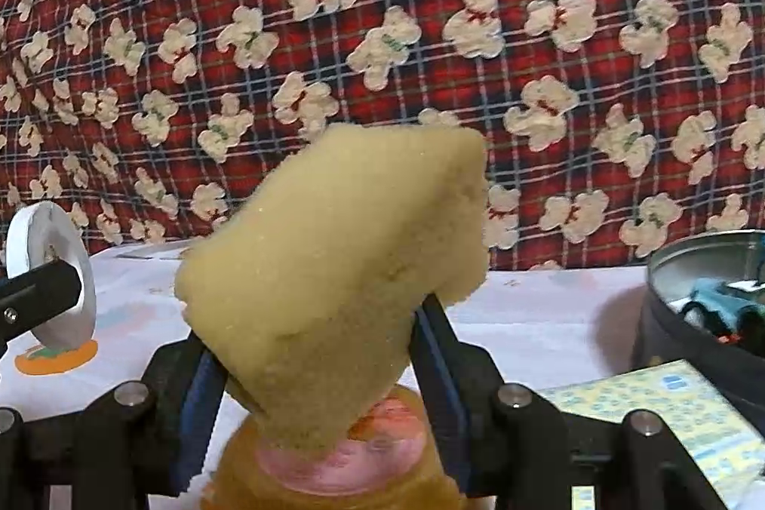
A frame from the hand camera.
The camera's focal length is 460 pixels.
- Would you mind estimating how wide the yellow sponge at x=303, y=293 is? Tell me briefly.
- A gripper closing on the yellow sponge at x=303, y=293 needs an opening of about 5.1 cm.
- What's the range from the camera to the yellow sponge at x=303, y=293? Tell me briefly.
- From the viewpoint of this photo, the yellow sponge at x=303, y=293 is 9.1 cm away.
